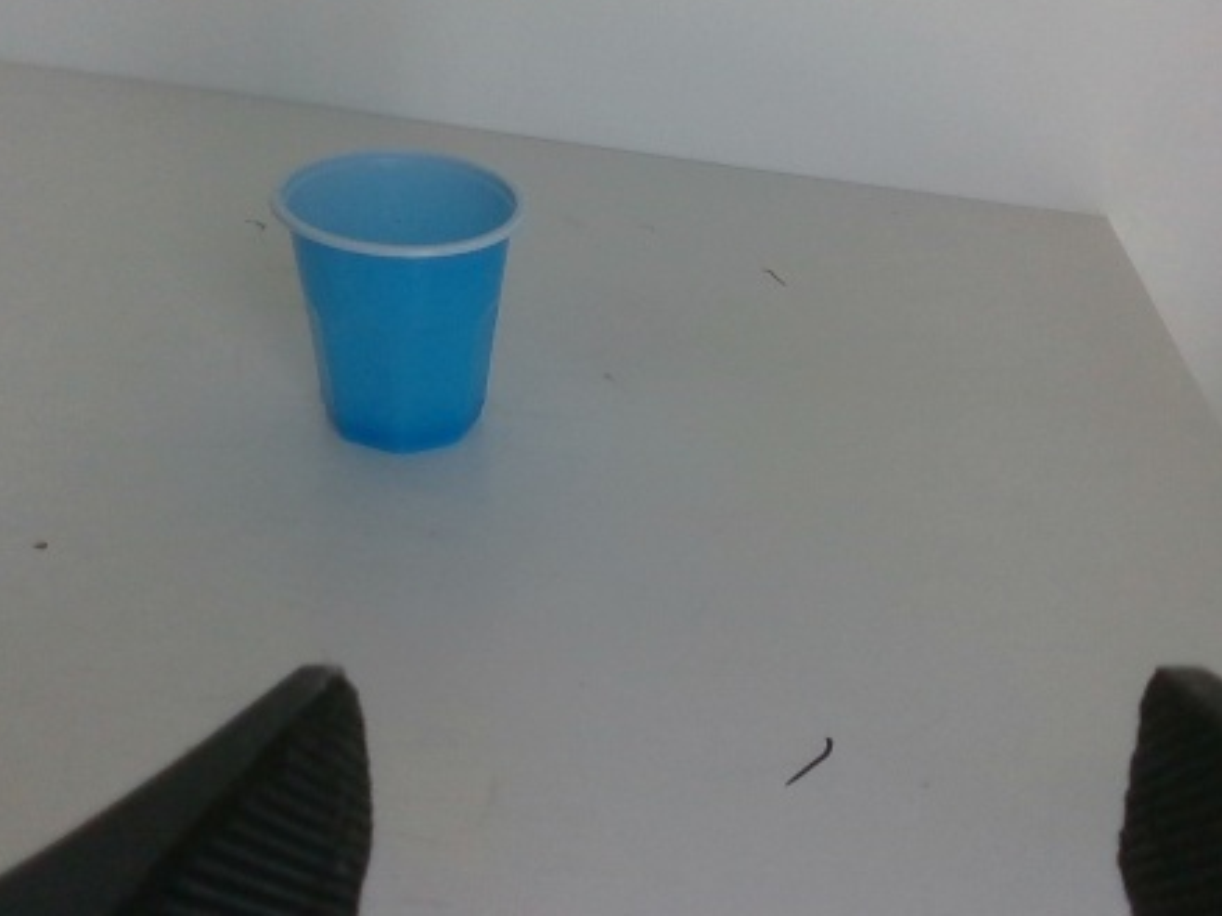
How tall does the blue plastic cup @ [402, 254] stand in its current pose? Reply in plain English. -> It's 7.8 cm tall.
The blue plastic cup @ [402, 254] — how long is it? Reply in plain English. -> It's 9.3 cm long.
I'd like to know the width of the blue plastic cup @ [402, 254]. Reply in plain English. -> Something like 5.7 cm.
